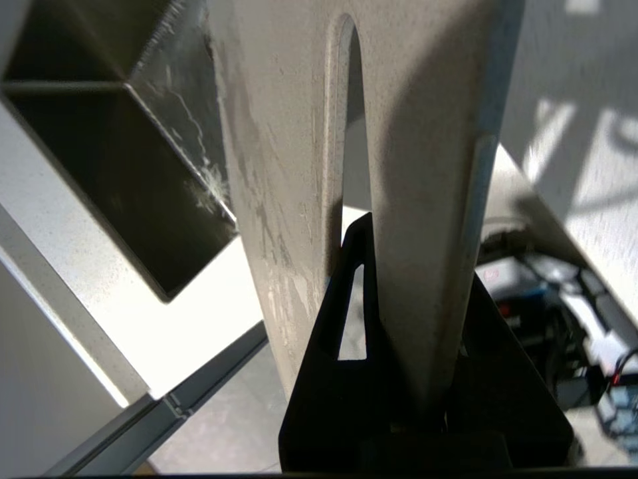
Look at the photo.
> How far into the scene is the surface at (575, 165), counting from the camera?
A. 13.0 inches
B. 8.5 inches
A
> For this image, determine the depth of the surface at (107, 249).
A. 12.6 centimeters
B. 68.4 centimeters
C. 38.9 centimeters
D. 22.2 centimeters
B
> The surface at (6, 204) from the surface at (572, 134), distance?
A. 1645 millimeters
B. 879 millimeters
B
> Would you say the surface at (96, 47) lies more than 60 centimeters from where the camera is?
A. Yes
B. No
A
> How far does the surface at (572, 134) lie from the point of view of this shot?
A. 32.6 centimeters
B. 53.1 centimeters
A
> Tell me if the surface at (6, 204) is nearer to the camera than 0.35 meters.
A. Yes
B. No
B
